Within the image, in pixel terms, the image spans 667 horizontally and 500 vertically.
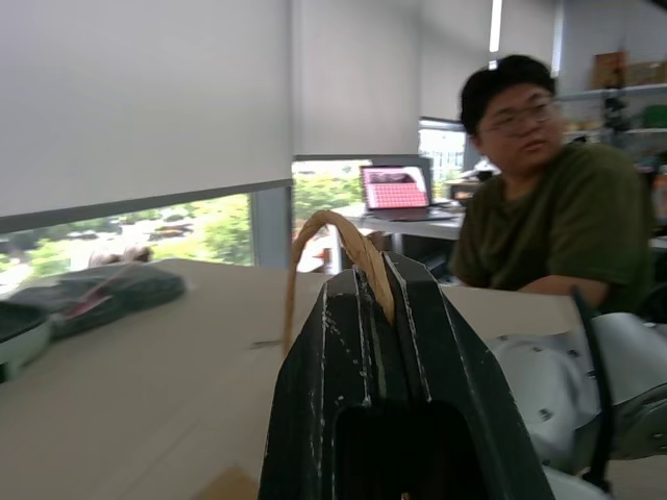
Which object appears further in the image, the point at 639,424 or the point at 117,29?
the point at 117,29

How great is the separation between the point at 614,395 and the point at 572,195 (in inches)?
29.81

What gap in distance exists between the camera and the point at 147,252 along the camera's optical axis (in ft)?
4.088

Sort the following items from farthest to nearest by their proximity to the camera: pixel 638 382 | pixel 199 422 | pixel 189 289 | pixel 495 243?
pixel 495 243, pixel 189 289, pixel 199 422, pixel 638 382

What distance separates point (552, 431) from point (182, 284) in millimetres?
577

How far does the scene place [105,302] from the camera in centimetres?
54.1

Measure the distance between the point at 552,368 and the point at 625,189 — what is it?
79.4 centimetres

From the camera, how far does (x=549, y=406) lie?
188mm

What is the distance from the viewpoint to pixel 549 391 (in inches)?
7.62

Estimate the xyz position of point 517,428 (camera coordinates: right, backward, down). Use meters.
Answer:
(0.025, -0.057, 0.025)

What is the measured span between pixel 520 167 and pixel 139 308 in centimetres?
78.2

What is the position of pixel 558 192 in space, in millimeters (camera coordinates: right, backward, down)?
(462, -855, -120)

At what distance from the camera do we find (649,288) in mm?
815

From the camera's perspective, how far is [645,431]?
0.194m

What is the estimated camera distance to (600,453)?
0.616 ft

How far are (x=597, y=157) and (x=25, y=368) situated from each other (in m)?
1.005

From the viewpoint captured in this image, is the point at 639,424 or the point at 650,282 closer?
the point at 639,424

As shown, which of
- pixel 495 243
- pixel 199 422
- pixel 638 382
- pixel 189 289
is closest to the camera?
pixel 638 382

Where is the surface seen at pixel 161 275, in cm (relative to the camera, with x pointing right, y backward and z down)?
(-27.0, -63.3, 4.0)

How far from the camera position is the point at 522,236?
893mm

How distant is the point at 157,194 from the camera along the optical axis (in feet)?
3.254

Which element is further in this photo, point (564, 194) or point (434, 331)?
point (564, 194)

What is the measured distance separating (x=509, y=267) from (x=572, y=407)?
0.775 metres
